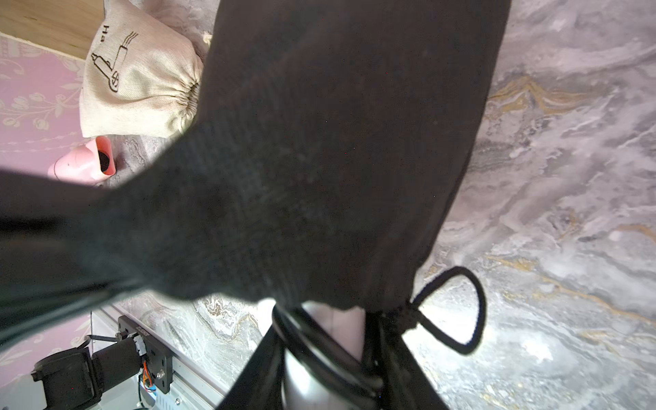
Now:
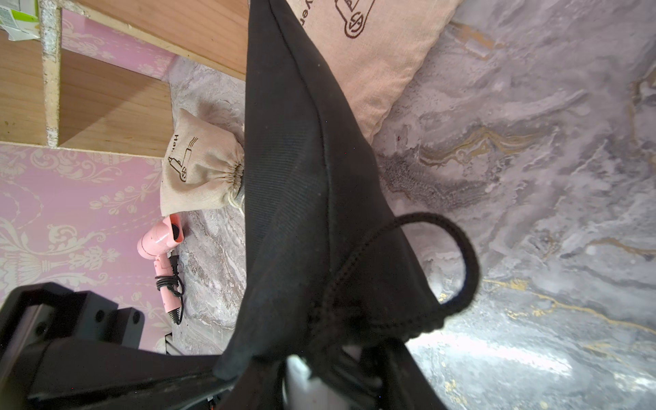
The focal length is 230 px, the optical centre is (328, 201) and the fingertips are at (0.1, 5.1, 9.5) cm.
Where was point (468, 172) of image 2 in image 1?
[494, 131]
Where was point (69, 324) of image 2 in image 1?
out of view
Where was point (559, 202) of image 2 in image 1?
[594, 179]
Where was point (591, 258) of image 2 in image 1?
[612, 244]
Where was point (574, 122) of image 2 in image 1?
[640, 84]
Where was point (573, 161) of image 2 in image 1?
[624, 132]
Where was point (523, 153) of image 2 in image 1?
[567, 115]
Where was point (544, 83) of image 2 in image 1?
[617, 29]
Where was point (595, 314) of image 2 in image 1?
[598, 303]
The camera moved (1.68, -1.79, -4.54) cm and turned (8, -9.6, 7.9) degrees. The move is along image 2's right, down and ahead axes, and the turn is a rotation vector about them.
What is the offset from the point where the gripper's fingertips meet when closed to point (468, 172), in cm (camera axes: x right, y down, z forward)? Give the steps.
Match in image 1: (494, 131)
Lens distortion: small
Corrected for the turn = (494, 131) rotated by (-8, 9.6, -7.9) degrees = (541, 130)
Disparity in x = 541 - 468 = 73 px
Pixels from centre = 541 - 328 = 213 px
Depth = (focal length × move right - pixels from centre × move ahead) / disparity = (230 × 1.68 - 213 × (-4.54)) / 73 = (386.4 - (-967.02)) / 73 = 1353.42 / 73 = 18.5 cm
Right of the camera ≈ 11.3 cm
Down from the camera ≈ -2.1 cm
Offset = (right, down, depth) - fingertips = (11.3, -2.1, 18.5) - (0.1, 5.1, 9.5) = (11.2, -7.2, 9.0) cm
Between the fingers? no
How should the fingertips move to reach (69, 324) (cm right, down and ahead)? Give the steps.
Match in image 1: out of view, so can't triangulate
Estimated depth ≈ 12.3 cm
Right of the camera ≈ -13.8 cm
Down from the camera ≈ 6.1 cm
Offset = (right, down, depth) - fingertips = (-13.8, 6.1, 12.3) - (0.1, 5.1, 9.5) = (-13.9, 1.0, 2.8) cm
Between the fingers? no
